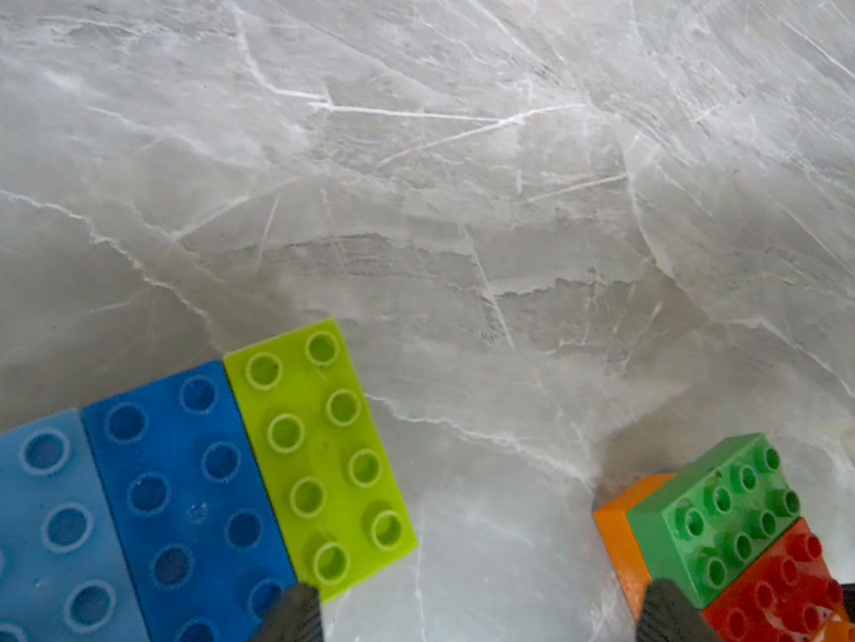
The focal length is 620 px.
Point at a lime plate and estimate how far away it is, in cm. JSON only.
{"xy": [322, 449], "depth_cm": 16.3}
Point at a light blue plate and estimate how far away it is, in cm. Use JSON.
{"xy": [33, 584], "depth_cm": 12.7}
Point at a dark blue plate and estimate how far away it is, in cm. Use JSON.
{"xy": [188, 525], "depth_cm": 14.3}
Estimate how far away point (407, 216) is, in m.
0.24
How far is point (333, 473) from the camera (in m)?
0.16
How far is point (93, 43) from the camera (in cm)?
20.7
